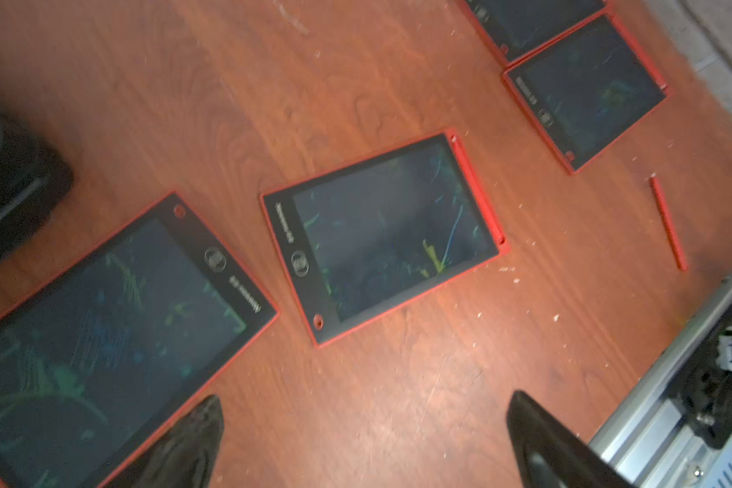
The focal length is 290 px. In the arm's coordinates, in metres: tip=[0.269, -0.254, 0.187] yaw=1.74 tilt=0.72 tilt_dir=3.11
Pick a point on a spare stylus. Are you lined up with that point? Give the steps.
Spare stylus: at (667, 224)
Spot straight below the gripper: (335, 343)
Offset right in the image ≈ 0.393 m
Offset up in the image ≈ 0.121 m
Image right, in the arm's axes = (cos(yaw), sin(yaw)) = (cos(1.74), sin(1.74)) = (-0.168, 0.986)
Image up, in the arm's axes = (-sin(yaw), cos(yaw)) = (-0.986, -0.168)
Move = offset right × image right + offset up × image up = 0.393 × (-0.168, 0.986) + 0.121 × (-0.986, -0.168) = (-0.185, 0.367) m
Target = tip + move = (0.269, -0.254) + (-0.185, 0.367) = (0.084, 0.113) m
Distance to move = √((-0.185)² + 0.367²) = 0.411 m
Lined up (within 0.02 m)? 0.411 ≥ 0.02, so no
